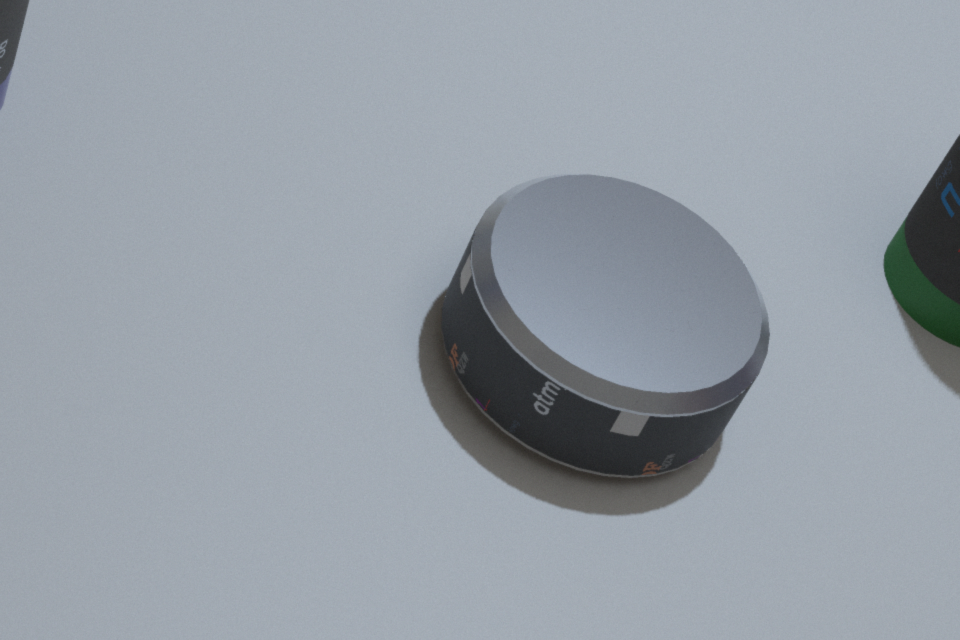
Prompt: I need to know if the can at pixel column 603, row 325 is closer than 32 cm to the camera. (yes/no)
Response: no

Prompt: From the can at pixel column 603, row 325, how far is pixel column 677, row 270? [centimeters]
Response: Around 3.5 cm, point to point.

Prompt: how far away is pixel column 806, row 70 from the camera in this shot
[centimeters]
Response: 78.1 cm.

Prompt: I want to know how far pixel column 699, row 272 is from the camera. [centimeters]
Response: That's 64.6 cm.

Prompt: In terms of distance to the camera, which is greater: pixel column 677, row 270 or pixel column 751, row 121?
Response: Pixel column 751, row 121 is further.

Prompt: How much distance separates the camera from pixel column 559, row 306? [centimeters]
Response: The camera is 62.0 cm from pixel column 559, row 306.

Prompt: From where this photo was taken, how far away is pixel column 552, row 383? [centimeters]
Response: Approximately 60.9 cm.

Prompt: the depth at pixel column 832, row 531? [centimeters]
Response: Close to 64.7 cm.

